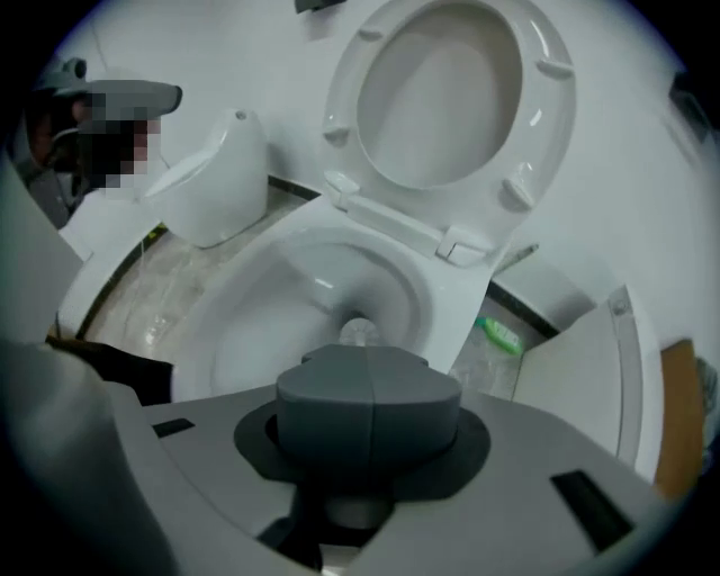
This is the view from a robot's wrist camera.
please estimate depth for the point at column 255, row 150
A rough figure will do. 58 cm.
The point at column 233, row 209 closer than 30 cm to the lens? No.
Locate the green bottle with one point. column 502, row 335
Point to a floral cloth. No floral cloth in this image.
